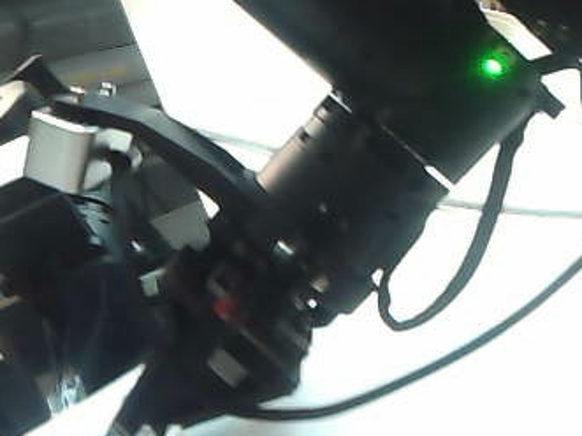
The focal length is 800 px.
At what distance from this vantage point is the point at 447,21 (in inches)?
9.65

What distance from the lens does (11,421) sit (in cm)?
31.8

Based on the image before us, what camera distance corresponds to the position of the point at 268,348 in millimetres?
266

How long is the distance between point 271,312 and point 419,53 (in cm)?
9.6

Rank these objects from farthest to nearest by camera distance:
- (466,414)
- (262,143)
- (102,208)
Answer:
(262,143) > (466,414) > (102,208)

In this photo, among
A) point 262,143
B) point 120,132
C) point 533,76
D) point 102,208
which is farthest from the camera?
point 262,143

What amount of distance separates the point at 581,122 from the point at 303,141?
1.303ft

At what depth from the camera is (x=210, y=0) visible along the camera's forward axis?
0.846 m

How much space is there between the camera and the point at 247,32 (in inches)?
29.74

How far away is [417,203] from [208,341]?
0.278 ft

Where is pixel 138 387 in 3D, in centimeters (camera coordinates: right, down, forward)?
(-5.7, 6.3, 30.0)

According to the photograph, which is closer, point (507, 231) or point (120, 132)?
point (120, 132)

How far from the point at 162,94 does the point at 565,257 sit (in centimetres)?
32.1

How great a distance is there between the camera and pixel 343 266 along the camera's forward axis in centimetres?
27.1

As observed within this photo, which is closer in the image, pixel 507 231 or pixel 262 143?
pixel 507 231

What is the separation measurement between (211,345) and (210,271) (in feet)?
0.084

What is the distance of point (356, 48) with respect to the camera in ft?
0.823

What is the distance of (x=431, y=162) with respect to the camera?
266 mm

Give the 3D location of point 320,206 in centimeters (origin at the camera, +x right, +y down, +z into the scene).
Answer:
(1.0, -0.4, 26.8)

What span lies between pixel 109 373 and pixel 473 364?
16.1cm

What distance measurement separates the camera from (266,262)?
267 millimetres

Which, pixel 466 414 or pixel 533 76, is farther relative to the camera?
pixel 466 414

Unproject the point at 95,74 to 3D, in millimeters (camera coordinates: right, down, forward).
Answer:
(-110, -81, 439)
